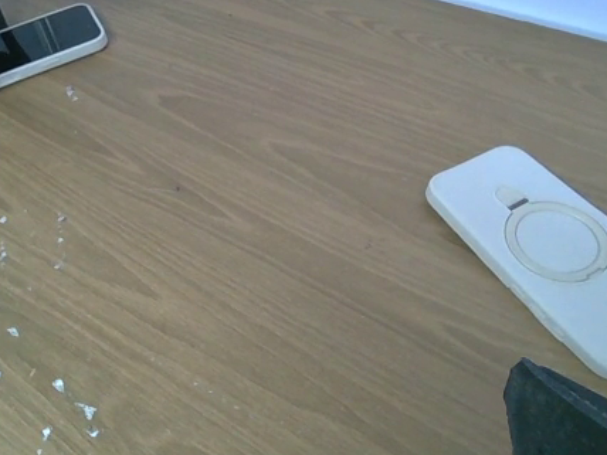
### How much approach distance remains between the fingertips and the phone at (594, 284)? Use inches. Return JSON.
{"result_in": 6.9}

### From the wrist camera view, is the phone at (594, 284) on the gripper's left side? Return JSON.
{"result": false}

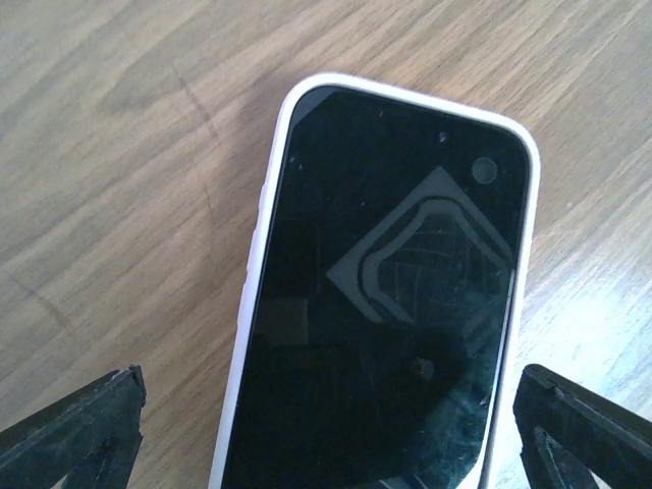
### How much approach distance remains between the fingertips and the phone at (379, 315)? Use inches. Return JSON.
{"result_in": 0.6}

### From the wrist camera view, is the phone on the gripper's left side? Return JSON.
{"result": false}

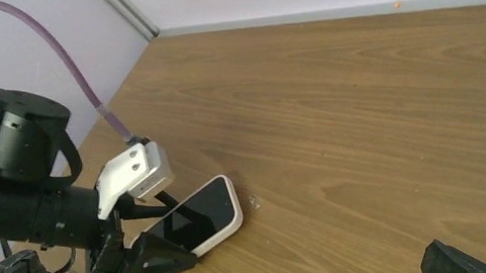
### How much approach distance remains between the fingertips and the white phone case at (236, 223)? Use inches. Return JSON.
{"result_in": 9.5}

